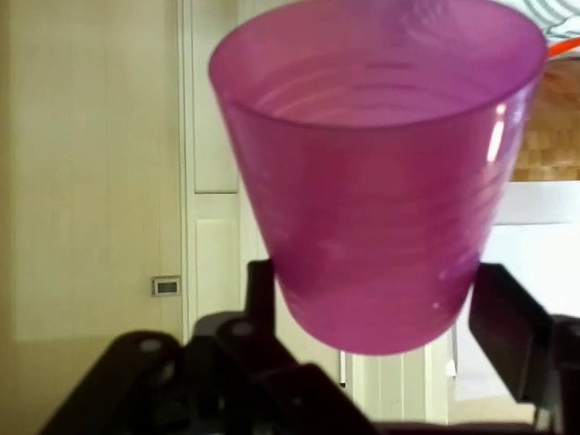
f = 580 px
**Question:** does the camera sit more than 4.7ft from the surface at (222, 143)
Reply YES or NO.
**Answer:** YES

**Question:** How far off is the surface at (524, 396) from whoever took this picture? Reply in plain English.
**Answer:** The picture puts the surface at (524, 396) at a depth of 0.4ft.

**Question:** Quick check: how far is the surface at (142, 131) from the surface at (524, 396)? Reply in plain English.
**Answer:** The surface at (524, 396) lies at a distance from the surface at (142, 131) of about 9.3ft.

**Question:** Determine the additional camera distance of the surface at (1, 406) over the surface at (127, 351). Reply in plain English.
**Answer:** From the camera, the surface at (1, 406) is more distant than the surface at (127, 351) by 7.9ft.

**Question:** what's the real distance the surface at (222, 143) to the surface at (35, 418)
Reply in plain English.
**Answer:** The 3D distance between the surface at (222, 143) and the surface at (35, 418) comes to 5.2ft.

